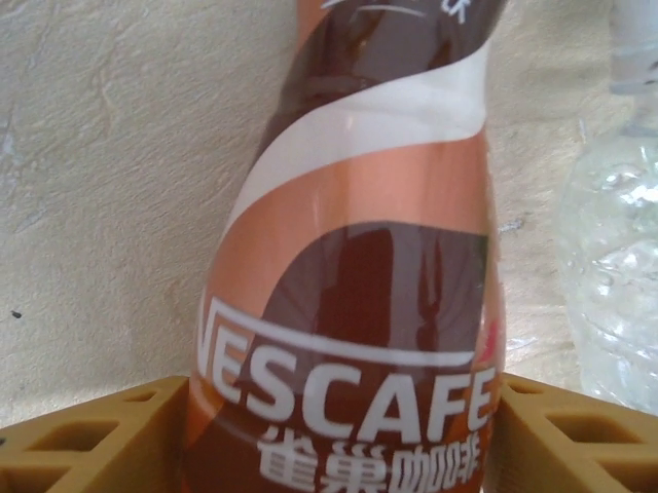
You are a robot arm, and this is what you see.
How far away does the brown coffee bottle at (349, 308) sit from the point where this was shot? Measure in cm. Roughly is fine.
about 6 centimeters
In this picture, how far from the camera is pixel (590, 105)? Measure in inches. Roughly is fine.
about 4 inches
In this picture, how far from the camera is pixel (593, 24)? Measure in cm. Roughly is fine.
about 10 centimeters
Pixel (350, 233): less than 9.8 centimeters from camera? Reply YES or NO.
YES
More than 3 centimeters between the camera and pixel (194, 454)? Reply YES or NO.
YES
